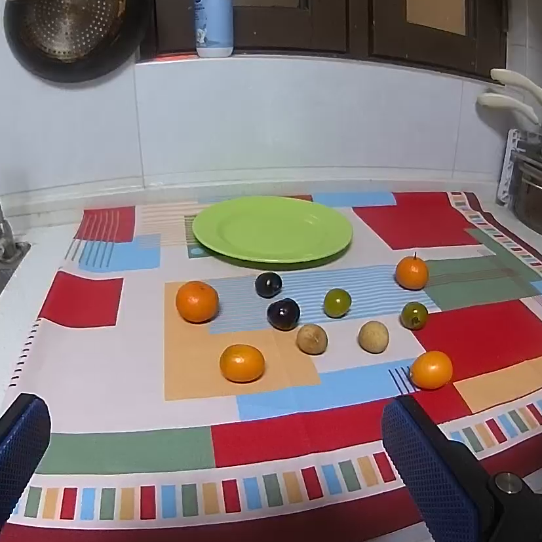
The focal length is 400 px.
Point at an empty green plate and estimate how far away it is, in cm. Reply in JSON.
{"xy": [271, 231], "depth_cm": 56.1}
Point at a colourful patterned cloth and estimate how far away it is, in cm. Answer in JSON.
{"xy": [489, 335], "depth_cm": 34.8}
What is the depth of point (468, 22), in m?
0.58
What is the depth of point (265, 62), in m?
0.55
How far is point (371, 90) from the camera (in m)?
0.59
